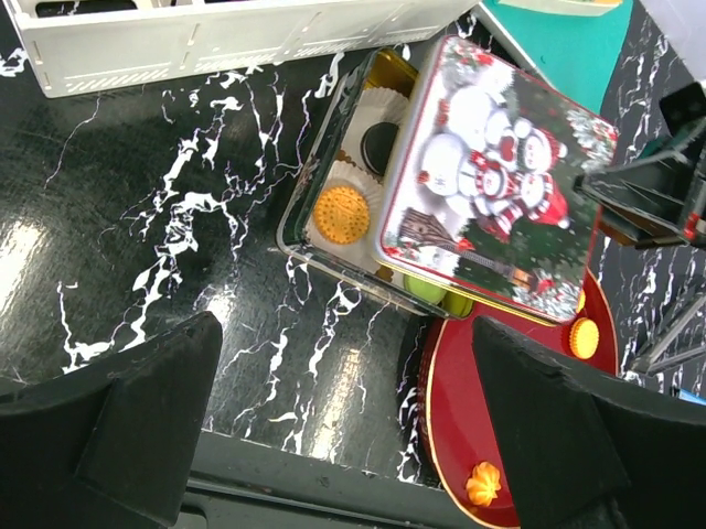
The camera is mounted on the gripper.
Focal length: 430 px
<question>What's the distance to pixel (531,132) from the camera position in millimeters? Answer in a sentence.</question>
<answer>I'd say 314 millimetres.</answer>
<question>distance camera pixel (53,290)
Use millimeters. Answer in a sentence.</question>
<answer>It's roughly 267 millimetres from the lens.</answer>
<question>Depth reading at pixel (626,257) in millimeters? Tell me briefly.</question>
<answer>Looks like 588 millimetres.</answer>
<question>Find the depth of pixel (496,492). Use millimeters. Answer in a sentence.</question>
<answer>It's 451 millimetres away.</answer>
